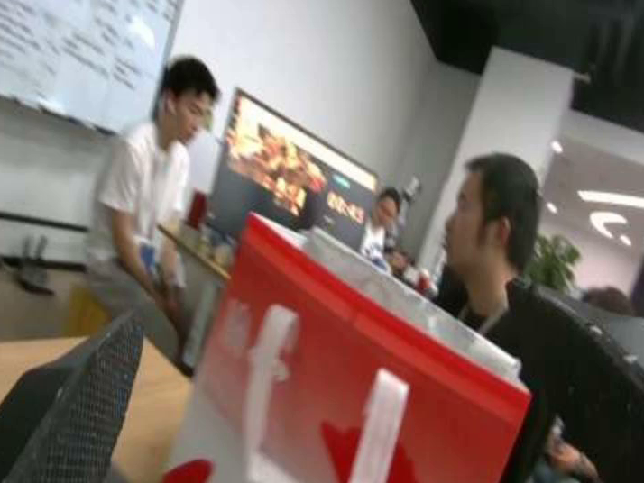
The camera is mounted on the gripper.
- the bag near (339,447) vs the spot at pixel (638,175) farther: the spot at pixel (638,175)
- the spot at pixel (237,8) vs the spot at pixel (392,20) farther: the spot at pixel (392,20)
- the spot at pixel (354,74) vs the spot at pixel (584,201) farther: the spot at pixel (584,201)
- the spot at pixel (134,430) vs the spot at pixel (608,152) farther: the spot at pixel (608,152)
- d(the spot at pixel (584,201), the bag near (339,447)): 5.81 m
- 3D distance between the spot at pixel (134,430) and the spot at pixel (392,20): 4.82 m
